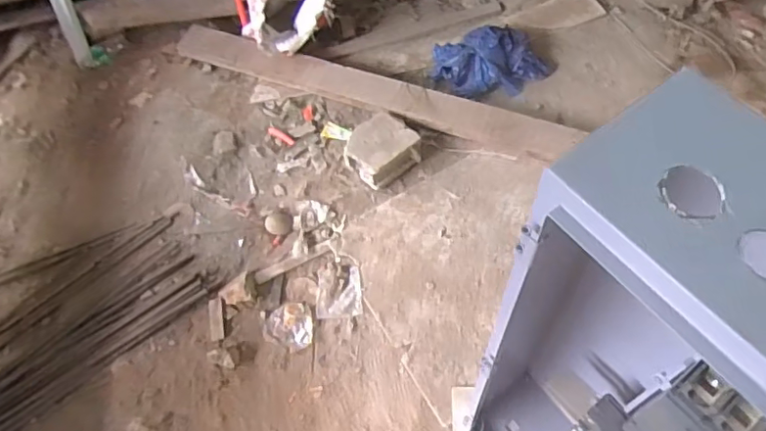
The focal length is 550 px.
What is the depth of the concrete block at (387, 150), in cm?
171.6
